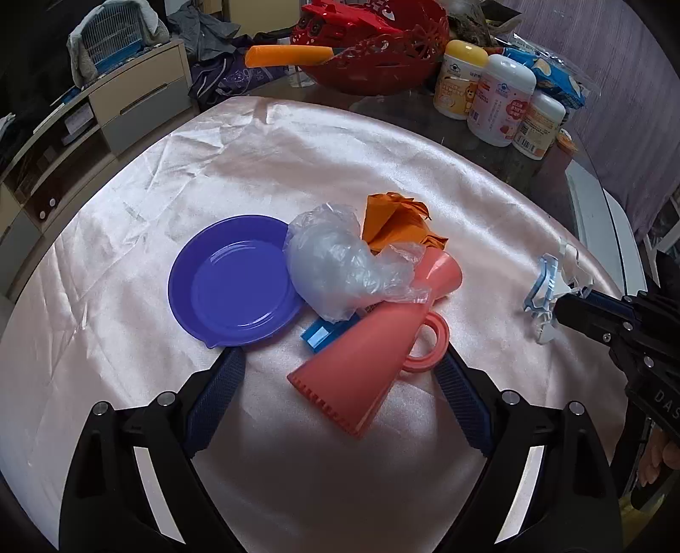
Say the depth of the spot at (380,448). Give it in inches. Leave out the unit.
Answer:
3.8
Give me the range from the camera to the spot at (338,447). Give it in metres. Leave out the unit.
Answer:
0.097
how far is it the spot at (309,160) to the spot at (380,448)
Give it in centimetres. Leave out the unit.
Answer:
18.9
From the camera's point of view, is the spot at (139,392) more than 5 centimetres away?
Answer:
Yep.
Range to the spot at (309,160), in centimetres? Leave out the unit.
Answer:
18.3
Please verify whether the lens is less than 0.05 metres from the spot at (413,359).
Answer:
Nope.
